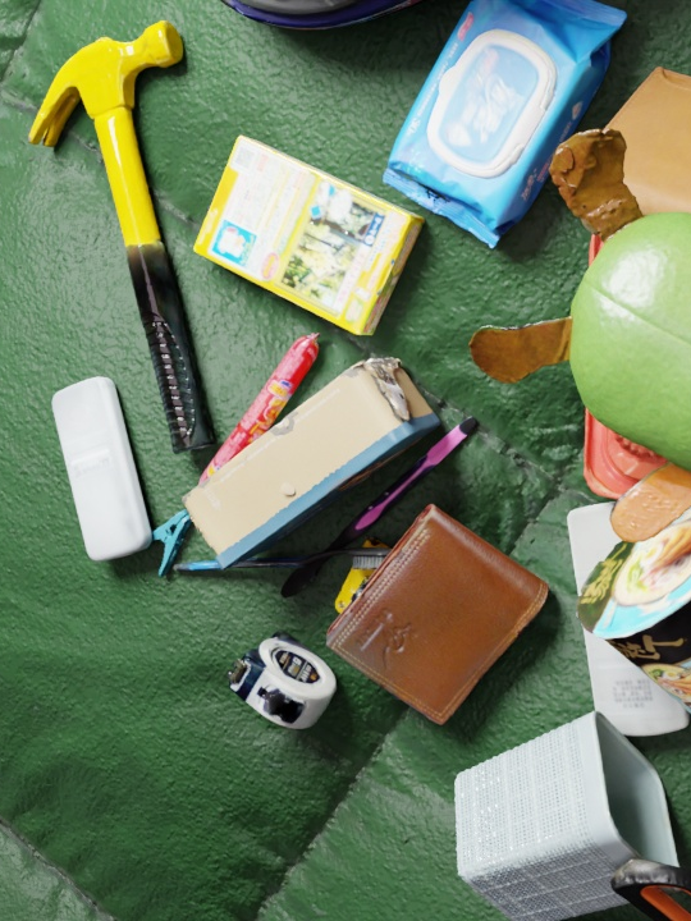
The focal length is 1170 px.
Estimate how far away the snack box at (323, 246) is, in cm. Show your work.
Edges: (214, 194), (398, 280)
Actual size: about 13.8 cm
Size in the image = sqrt((398 - 214)^2 + (280 - 194)^2) = 203 px
Depth = focal length * actual size / size in the image = 1170 * 13.8 / 203 = 79.5 cm
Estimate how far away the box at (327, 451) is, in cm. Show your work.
Edges: (199, 534), (415, 383)
Actual size: about 17.8 cm
Size in the image = sqrt((415 - 199)^2 + (534 - 383)^2) = 264 px
Depth = focal length * actual size / size in the image = 1170 * 17.8 / 264 = 78.9 cm
